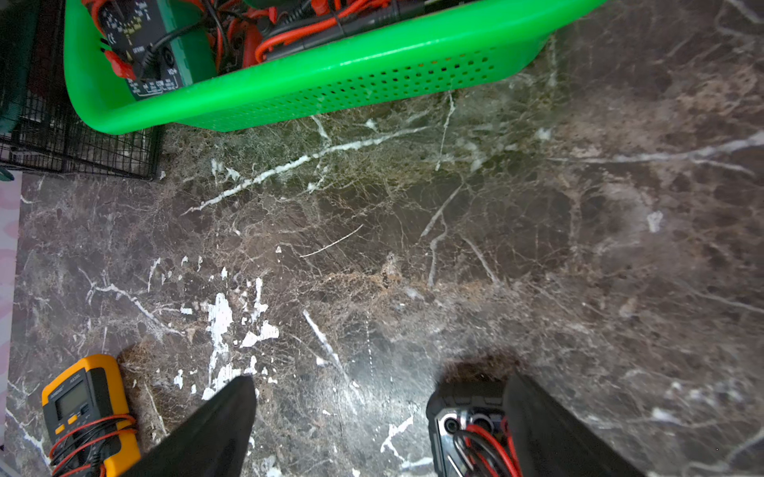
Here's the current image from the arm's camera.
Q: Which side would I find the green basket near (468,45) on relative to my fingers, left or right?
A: right
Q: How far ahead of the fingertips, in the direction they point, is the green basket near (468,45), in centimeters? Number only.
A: 5.7
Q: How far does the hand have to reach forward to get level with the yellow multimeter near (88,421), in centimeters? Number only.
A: 10.8
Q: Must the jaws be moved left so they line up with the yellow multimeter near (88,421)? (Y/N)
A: Y
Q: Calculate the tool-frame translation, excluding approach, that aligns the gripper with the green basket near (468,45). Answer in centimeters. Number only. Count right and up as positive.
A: 3.2, 10.4
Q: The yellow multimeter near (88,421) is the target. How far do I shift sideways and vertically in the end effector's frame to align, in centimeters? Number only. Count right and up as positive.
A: -30.9, -20.0
